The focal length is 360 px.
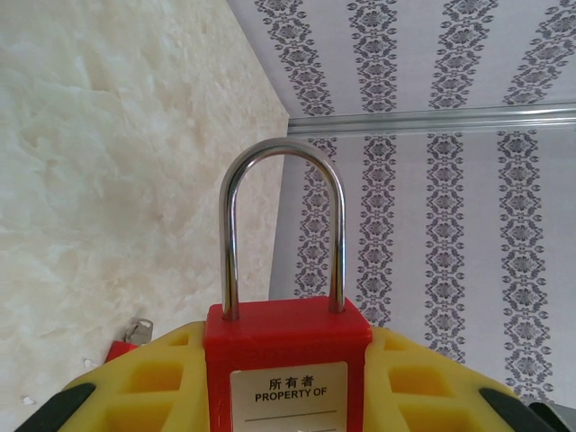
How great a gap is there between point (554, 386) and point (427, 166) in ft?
1.493

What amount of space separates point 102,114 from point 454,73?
597mm

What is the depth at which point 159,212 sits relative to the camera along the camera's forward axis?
384 millimetres

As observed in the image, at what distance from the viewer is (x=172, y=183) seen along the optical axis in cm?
40.4

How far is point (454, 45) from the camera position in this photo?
571mm

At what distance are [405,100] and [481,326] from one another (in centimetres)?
46.5

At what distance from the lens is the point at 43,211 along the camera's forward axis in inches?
10.08

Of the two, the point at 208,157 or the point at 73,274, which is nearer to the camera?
the point at 73,274

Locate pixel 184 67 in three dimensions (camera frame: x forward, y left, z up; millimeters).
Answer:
(419, 116, 179)

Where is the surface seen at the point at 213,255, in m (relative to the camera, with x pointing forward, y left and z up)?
(0.500, 0.096, -0.051)

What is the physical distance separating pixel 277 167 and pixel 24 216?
21.50 inches

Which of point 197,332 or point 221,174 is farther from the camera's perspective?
point 221,174

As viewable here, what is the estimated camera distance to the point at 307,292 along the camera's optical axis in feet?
2.502

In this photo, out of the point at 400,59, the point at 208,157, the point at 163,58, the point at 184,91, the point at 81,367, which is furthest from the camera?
the point at 400,59

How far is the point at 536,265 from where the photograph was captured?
64.9 centimetres

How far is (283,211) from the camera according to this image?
2.690 ft

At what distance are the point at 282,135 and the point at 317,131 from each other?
0.102 metres

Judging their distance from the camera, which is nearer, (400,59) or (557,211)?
(400,59)

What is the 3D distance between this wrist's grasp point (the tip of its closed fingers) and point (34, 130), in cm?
25.4

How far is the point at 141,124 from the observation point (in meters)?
0.353

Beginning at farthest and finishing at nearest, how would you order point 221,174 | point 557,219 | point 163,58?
point 557,219 → point 221,174 → point 163,58

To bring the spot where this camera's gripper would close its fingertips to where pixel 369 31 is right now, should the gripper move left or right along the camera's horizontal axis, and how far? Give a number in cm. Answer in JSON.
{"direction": "right", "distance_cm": 14.0}

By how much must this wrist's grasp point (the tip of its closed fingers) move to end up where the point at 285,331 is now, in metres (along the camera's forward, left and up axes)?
(-0.014, 0.000, 0.009)

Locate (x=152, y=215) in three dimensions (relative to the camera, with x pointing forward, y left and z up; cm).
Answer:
(37.2, 13.6, 0.4)

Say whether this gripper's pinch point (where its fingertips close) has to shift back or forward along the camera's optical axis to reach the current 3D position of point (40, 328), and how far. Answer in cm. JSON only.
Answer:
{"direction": "forward", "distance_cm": 16.2}

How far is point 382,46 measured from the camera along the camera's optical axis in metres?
0.592

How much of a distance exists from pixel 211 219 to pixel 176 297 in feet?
0.397
